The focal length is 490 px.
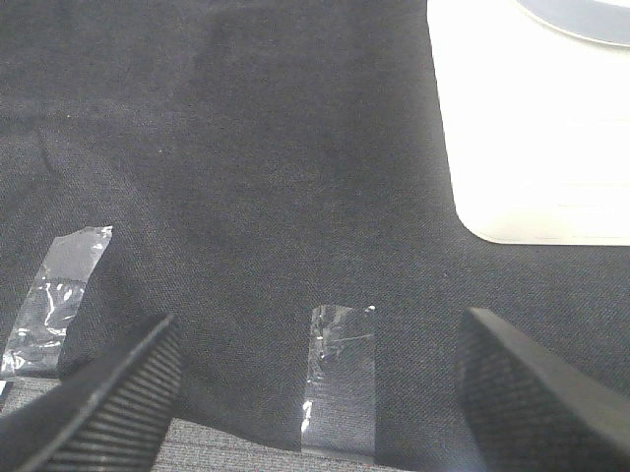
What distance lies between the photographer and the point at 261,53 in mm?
499

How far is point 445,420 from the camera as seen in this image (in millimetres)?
304

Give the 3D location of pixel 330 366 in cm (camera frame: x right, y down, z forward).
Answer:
(1.0, 9.7, 32.5)

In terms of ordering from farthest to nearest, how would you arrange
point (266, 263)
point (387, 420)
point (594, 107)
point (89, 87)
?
point (89, 87), point (266, 263), point (387, 420), point (594, 107)

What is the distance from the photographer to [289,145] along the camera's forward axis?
43.2 centimetres

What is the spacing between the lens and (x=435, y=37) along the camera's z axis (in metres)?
0.476

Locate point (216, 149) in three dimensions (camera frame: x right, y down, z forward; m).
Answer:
(-0.087, -0.061, 0.431)

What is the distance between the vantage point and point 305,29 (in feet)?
1.695

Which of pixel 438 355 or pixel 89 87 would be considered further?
pixel 89 87

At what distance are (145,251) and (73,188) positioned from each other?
0.308ft

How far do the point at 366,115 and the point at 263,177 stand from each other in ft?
0.373

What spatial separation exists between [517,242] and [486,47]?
0.480ft

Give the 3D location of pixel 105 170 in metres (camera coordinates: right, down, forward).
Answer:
(-0.178, -0.041, 0.421)

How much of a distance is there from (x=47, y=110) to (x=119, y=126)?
0.074m

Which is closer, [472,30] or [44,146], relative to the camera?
[472,30]

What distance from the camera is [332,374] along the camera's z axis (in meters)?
0.322

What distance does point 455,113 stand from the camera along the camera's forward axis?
38.5 cm

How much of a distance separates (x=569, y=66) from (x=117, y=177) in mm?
342

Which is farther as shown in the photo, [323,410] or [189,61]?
[189,61]

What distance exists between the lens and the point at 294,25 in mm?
521

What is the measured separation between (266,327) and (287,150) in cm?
16.1

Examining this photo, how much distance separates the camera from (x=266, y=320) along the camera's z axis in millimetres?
345

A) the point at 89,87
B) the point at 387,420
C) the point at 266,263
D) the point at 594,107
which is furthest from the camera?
the point at 89,87
